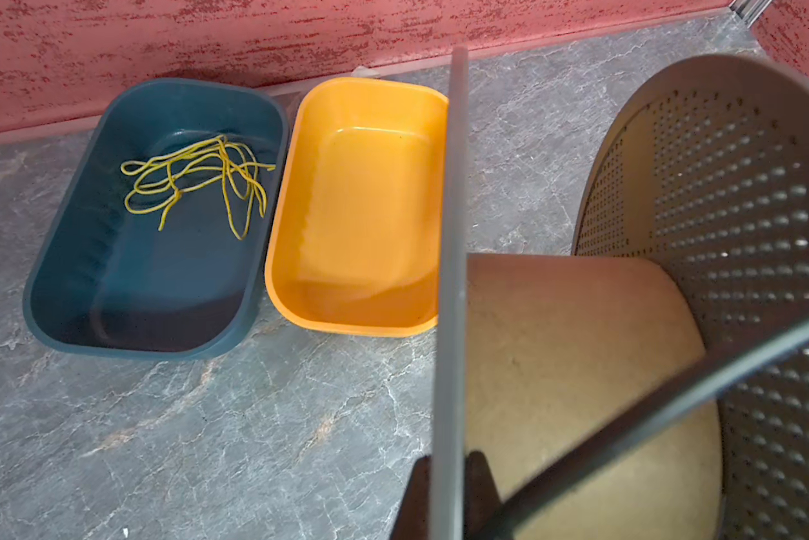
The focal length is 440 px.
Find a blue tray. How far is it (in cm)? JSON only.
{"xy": [137, 290], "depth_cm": 39.8}
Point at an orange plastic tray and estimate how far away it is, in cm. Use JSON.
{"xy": [352, 263], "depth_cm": 43.7}
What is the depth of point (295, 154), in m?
0.408
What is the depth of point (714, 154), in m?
0.105
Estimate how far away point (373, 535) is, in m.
0.353
